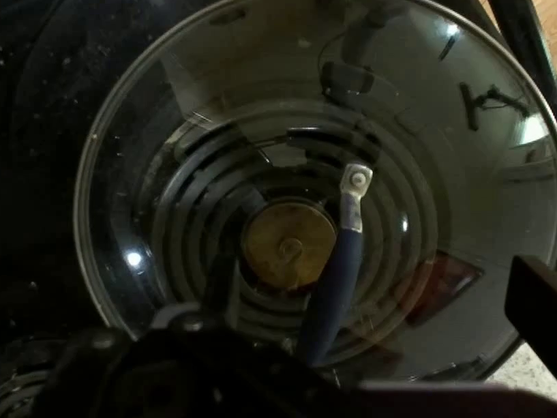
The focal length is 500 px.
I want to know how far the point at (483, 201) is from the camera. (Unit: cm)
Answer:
32.2 cm
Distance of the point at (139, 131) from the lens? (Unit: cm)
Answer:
30.2 cm
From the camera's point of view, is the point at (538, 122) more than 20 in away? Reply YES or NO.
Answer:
NO
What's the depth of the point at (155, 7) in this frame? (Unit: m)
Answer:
0.283 m
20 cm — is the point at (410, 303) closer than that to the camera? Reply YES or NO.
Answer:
NO
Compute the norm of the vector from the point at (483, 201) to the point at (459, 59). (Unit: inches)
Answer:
3.7 in
